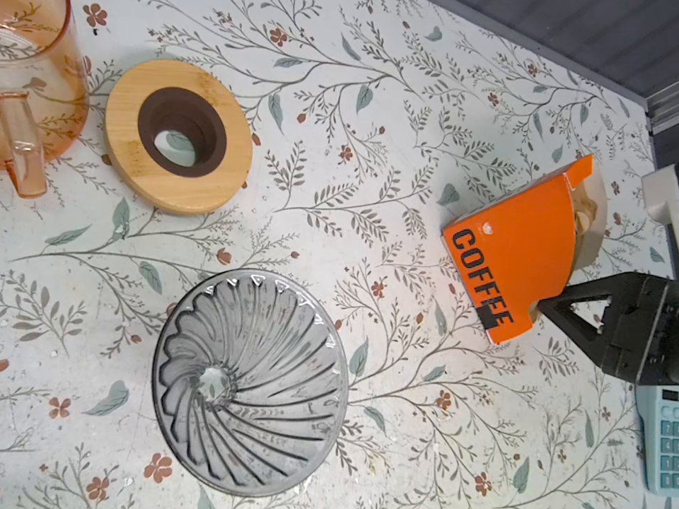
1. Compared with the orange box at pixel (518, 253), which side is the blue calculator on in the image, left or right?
right
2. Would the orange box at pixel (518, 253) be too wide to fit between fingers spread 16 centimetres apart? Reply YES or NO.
NO
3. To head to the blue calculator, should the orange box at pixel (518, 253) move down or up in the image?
down
